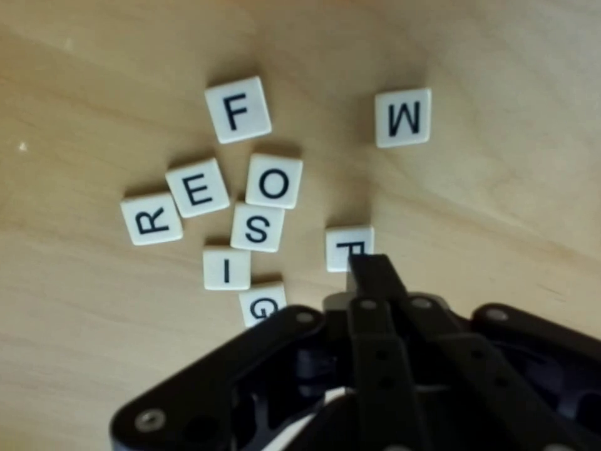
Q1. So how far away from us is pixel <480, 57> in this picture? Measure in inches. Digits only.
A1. 6.3

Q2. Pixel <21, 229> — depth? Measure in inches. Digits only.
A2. 6.7

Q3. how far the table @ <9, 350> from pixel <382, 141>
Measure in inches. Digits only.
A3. 7.0

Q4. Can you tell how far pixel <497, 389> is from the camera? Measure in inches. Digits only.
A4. 3.4

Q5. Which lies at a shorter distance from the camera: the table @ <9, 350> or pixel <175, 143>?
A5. pixel <175, 143>

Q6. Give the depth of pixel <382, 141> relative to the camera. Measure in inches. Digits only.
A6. 6.5

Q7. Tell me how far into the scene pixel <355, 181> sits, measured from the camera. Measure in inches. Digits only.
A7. 6.9

